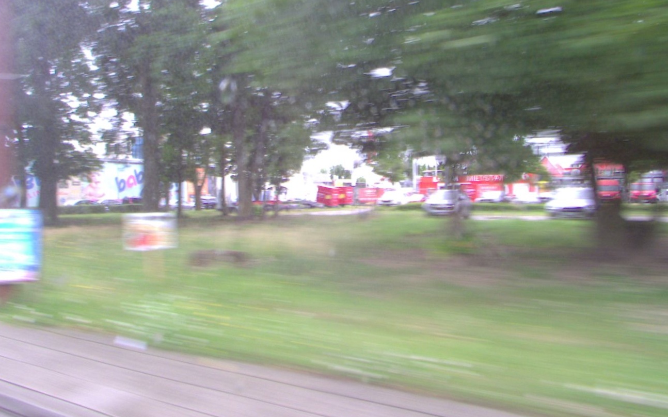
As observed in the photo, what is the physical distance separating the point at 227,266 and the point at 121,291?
2.48m

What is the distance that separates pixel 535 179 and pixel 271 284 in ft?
30.6

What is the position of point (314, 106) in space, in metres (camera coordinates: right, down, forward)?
(-0.30, -1.54, 7.97)

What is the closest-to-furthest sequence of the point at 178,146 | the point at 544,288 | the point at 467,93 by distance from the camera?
1. the point at 467,93
2. the point at 544,288
3. the point at 178,146

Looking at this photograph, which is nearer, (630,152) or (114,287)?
(114,287)

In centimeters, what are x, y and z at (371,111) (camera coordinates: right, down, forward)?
(60, -149, 811)

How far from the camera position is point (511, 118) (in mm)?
7198

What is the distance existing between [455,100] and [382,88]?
907 millimetres

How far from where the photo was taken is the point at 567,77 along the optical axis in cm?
673

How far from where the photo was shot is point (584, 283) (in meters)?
8.34

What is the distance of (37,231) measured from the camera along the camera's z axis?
20.5 feet

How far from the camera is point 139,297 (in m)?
6.19

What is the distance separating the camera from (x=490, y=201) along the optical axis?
40917 mm

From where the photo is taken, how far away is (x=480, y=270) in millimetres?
8788

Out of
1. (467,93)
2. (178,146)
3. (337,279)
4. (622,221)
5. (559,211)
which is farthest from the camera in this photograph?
(178,146)

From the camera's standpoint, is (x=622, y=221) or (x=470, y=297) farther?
(x=622, y=221)

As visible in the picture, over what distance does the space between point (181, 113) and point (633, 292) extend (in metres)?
24.0

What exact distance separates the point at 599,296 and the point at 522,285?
1.16m

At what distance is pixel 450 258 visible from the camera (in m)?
9.29

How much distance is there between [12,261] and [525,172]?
659 cm

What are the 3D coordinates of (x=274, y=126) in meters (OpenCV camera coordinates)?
(-3.15, -4.19, 26.81)

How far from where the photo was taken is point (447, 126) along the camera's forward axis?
639cm
